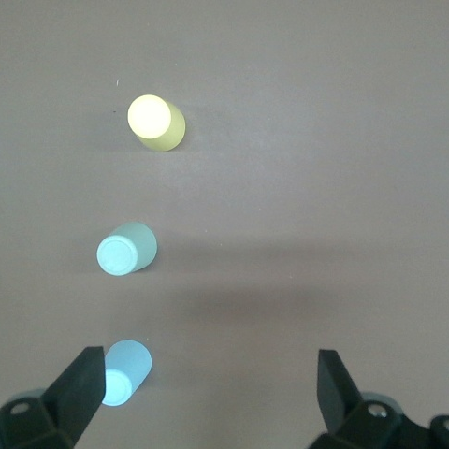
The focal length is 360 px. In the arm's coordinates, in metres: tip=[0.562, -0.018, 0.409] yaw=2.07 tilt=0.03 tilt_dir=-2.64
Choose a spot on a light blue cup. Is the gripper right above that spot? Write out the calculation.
Light blue cup: at (129, 248)
Going straight down, the gripper lands at: (229, 241)
Gap right in the image ≈ -0.134 m
Gap up in the image ≈ 0.003 m
Image right, in the arm's axes = (cos(yaw), sin(yaw)) = (cos(2.07), sin(2.07)) = (-0.479, 0.878)
Image up, in the arm's axes = (-sin(yaw), cos(yaw)) = (-0.878, -0.479)
Move = gap right × image right + gap up × image up = -0.134 × (-0.479, 0.878) + 0.003 × (-0.878, -0.479) = (0.062, -0.119) m
New position = tip + move = (0.562, -0.018) + (0.062, -0.119) = (0.624, -0.137) m
Distance to move = √(0.062² + (-0.119)²) = 0.134 m
Lined up (within 0.02 m)? 0.134 ≥ 0.02, so no
